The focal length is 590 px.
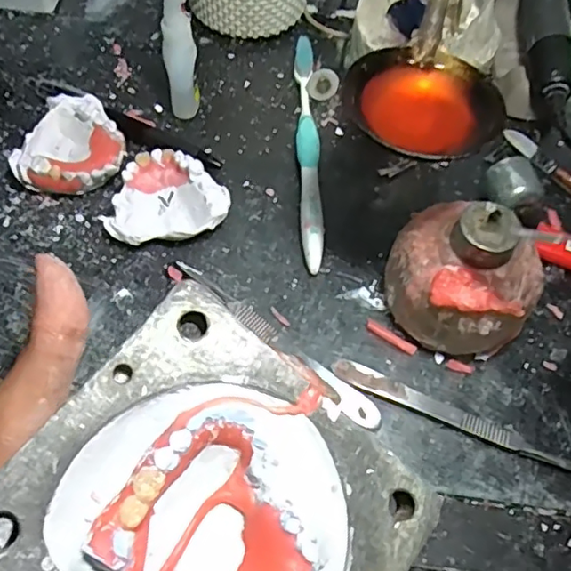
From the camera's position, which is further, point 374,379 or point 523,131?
point 523,131

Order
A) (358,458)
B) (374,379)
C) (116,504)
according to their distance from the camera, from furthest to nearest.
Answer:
(374,379)
(358,458)
(116,504)

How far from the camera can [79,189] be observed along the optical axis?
1.125ft

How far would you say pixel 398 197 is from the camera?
0.37 m

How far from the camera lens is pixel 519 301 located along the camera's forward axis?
0.923 feet

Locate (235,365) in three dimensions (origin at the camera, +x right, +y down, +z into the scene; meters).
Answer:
(-0.018, 0.029, 0.213)

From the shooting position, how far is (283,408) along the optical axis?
0.21 metres

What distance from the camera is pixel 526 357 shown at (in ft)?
1.04

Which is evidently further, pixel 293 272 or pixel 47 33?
pixel 47 33

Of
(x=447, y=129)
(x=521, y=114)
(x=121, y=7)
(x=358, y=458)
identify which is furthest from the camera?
(x=121, y=7)

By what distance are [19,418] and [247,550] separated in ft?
0.30

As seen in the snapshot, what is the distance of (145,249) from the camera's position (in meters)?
0.33

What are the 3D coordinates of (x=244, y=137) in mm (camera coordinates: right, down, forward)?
(-27, -96, 382)

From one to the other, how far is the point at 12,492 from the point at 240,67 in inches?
12.67

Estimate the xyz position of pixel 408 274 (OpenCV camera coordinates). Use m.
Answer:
(0.061, -0.006, 0.292)

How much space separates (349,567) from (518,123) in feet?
1.05

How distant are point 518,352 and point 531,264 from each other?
0.185 feet

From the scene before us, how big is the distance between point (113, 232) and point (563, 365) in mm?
256

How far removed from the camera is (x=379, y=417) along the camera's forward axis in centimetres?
29.6

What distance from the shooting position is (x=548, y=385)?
31.0 centimetres

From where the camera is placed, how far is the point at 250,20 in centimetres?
41.1

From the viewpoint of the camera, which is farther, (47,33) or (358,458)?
(47,33)

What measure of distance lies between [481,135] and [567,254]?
124mm
